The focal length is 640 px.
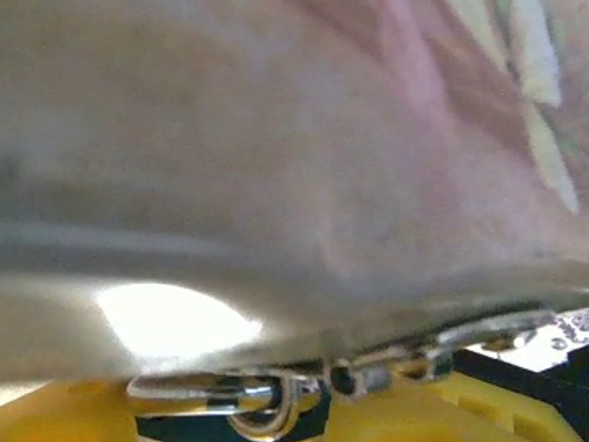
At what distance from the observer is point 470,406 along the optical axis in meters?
0.133

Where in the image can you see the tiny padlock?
(253, 413)

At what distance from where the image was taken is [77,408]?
0.244 ft

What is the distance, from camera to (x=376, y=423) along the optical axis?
7.6 centimetres

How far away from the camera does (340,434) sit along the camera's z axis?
2.93 inches
